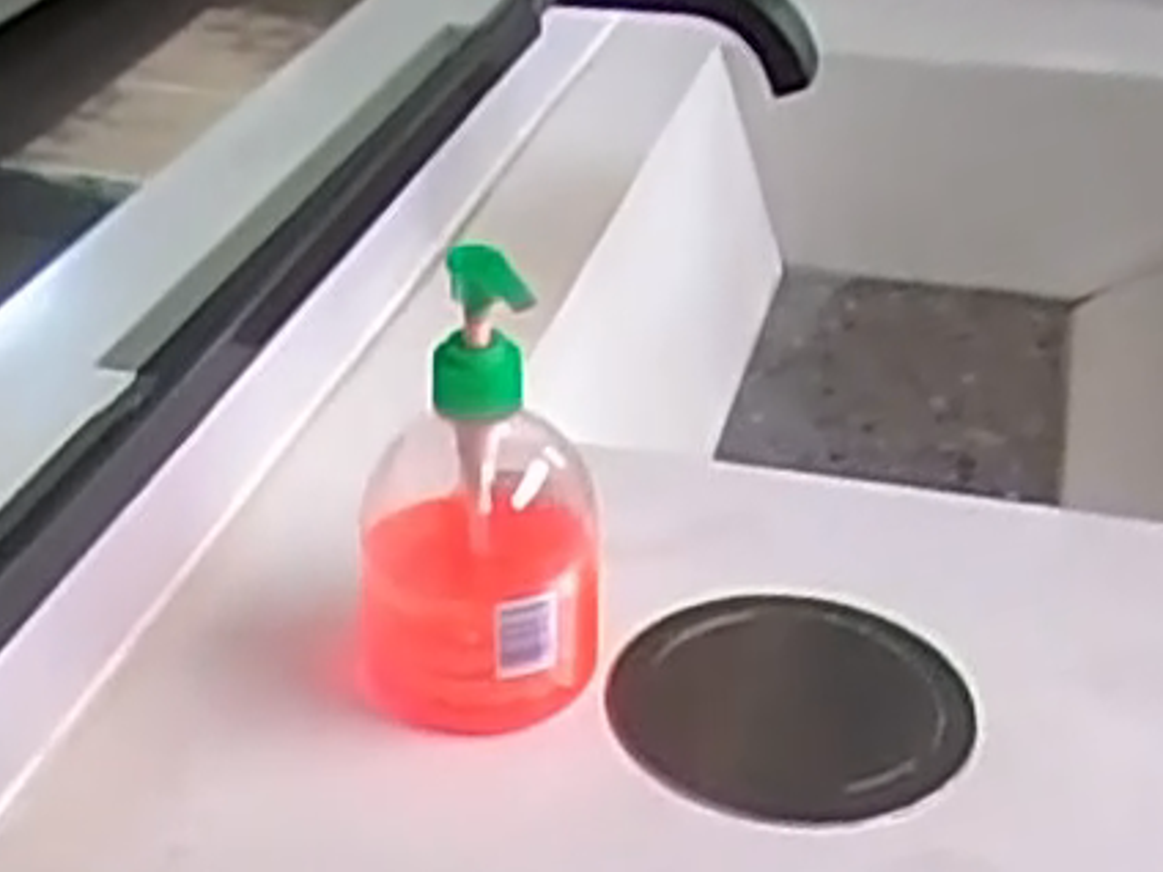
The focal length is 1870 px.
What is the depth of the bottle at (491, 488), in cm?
64.7
